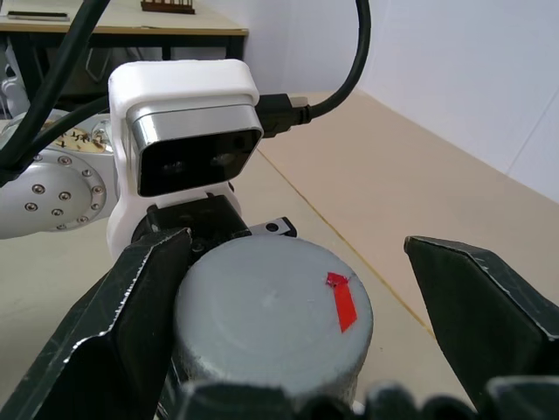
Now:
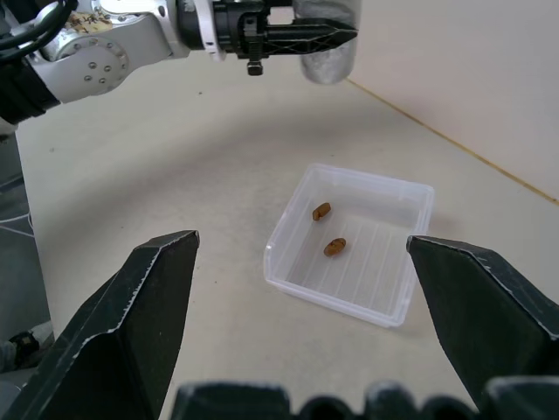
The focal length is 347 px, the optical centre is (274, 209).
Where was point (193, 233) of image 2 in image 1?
on the gripper
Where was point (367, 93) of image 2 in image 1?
[372, 275]
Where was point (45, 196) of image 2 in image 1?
out of view
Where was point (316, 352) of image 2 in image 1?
out of view
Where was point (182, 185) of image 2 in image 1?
hidden
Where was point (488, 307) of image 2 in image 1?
on the gripper
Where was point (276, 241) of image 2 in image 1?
out of view
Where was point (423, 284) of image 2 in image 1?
on the gripper
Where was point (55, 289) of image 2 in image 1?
out of view
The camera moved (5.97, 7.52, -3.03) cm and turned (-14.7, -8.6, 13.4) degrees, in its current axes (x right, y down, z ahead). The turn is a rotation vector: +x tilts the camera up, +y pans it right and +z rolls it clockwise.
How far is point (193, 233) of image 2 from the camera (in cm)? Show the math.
In image 1: it moves with the camera, so can't triangulate
Estimated depth ≈ 10.1 cm
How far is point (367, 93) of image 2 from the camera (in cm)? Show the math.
In image 1: (372, 275)
Lens distortion: small
Corrected for the turn = (372, 275) rotated by (14.7, 8.6, -13.4) degrees = (433, 155)
Disparity in x = 433 - 367 = 66 px
Pixels from centre = 433 - 274 = 159 px
Depth = (focal length * move right - pixels from centre * move ahead) / disparity = (347 * 5.97 - 159 * (-3.03)) / 66 = (2071.59 - (-481.77)) / 66 = 2553.36 / 66 = 38.7 cm
